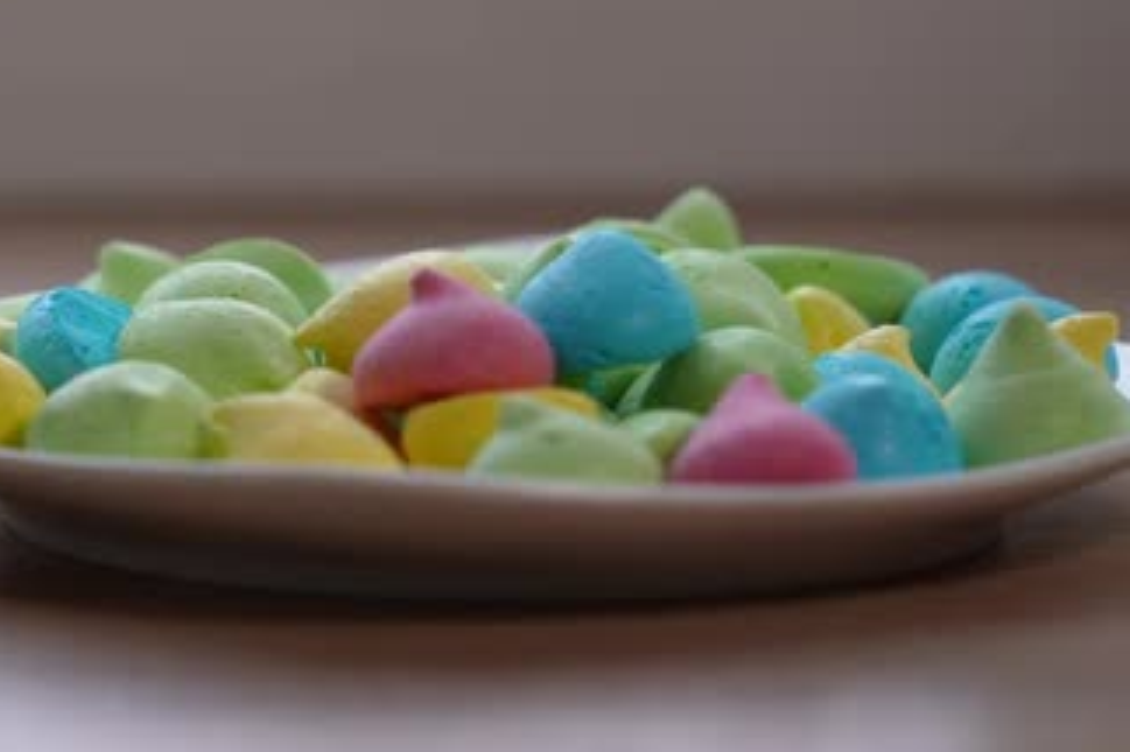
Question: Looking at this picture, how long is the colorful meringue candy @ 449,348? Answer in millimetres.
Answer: 23

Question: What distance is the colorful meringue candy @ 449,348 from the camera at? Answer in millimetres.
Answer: 615

